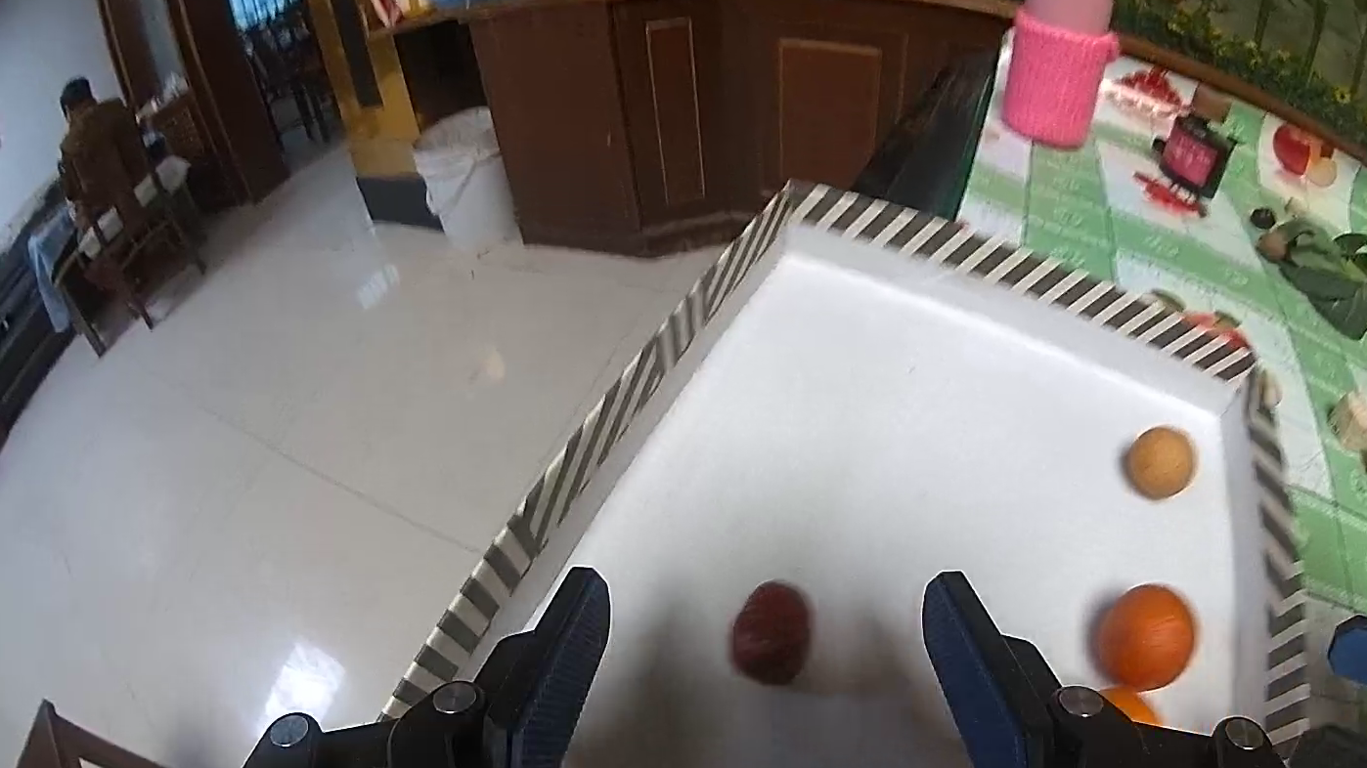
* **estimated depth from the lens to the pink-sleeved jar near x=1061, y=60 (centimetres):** 34
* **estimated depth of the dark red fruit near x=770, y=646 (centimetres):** 14
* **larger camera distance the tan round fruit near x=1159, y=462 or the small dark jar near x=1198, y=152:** small dark jar
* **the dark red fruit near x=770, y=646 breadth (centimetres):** 2
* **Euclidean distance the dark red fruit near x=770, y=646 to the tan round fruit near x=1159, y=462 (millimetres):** 148
